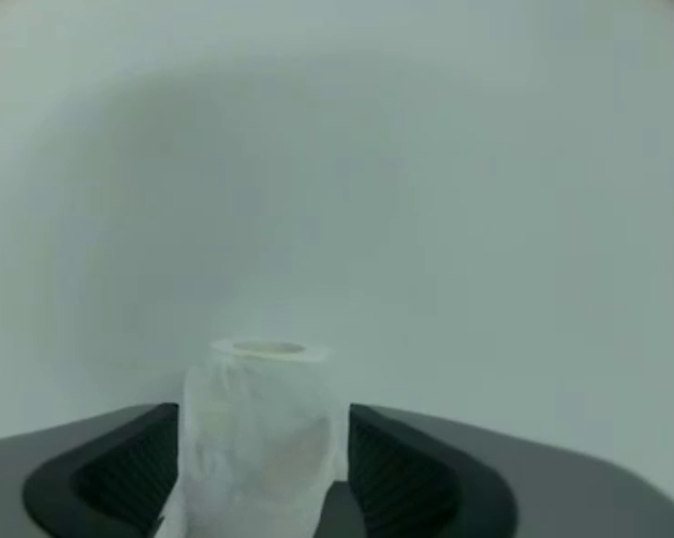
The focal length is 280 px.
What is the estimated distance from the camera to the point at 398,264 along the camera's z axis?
193 mm

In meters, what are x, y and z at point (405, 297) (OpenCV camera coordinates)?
(0.047, 0.019, 0.190)

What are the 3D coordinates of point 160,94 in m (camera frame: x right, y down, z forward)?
(-0.156, -0.169, 0.198)

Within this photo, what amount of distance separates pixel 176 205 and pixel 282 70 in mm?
151

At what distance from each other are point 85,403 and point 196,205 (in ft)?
0.644

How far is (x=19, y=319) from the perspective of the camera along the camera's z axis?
155 mm

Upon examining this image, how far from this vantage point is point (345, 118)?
206 millimetres

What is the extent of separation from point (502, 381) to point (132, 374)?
276mm

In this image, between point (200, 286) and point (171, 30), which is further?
point (171, 30)

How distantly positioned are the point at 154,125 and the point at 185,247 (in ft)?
0.410

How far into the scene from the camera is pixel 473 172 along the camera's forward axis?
0.208m

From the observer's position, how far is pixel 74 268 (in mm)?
169

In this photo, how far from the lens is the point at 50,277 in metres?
0.165

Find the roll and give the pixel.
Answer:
(259,410)

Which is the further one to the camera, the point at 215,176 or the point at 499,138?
the point at 499,138

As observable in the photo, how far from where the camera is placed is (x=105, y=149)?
0.612 ft

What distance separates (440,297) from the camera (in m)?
0.193
